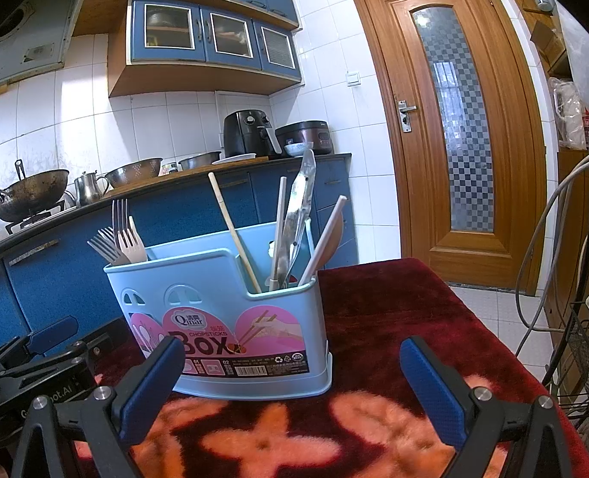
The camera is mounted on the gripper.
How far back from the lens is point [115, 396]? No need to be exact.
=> about 6 centimetres
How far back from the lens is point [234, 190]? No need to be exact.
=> about 89 centimetres
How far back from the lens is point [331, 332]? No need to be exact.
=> about 29 centimetres
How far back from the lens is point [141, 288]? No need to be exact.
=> about 19 centimetres
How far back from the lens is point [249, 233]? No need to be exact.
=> about 23 centimetres
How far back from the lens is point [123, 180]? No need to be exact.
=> about 72 centimetres
